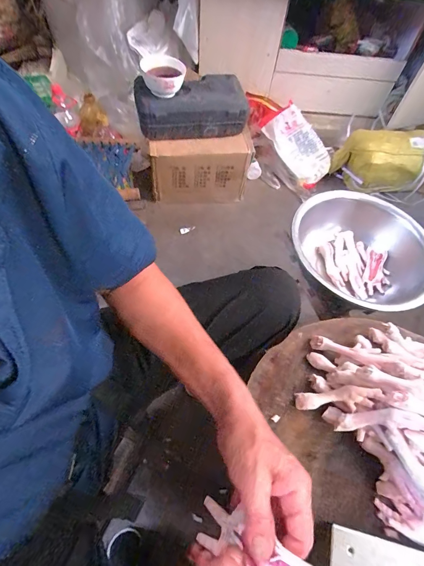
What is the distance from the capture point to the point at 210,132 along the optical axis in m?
0.952

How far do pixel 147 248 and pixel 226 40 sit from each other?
100.8 centimetres

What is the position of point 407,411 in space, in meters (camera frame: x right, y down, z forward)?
(0.268, 0.175, 0.415)

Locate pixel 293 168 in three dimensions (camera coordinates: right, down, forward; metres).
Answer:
(0.325, -0.456, 1.213)

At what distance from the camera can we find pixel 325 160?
118.4 cm

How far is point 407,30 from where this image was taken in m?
0.987

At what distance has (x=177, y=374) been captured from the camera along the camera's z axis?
34.4 cm

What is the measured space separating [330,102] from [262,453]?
1.366 m

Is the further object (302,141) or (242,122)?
(302,141)

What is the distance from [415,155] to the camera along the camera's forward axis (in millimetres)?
1105

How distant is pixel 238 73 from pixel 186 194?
0.480m

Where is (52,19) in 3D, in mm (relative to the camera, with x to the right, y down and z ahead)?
(-554, -916, 1056)

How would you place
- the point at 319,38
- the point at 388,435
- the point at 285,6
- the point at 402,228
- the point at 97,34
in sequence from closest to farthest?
the point at 388,435, the point at 402,228, the point at 285,6, the point at 97,34, the point at 319,38

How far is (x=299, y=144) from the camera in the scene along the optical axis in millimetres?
1154

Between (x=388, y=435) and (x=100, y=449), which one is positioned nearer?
(x=100, y=449)

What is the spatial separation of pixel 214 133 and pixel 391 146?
0.661 metres

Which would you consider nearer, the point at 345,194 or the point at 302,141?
the point at 345,194

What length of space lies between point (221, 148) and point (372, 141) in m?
0.572

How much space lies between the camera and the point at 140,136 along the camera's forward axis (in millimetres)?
1205

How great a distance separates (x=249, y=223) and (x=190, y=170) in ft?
0.860

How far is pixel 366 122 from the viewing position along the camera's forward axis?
124.3cm

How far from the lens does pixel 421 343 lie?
53.1 cm

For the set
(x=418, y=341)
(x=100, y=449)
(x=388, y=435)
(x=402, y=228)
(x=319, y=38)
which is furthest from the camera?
(x=319, y=38)
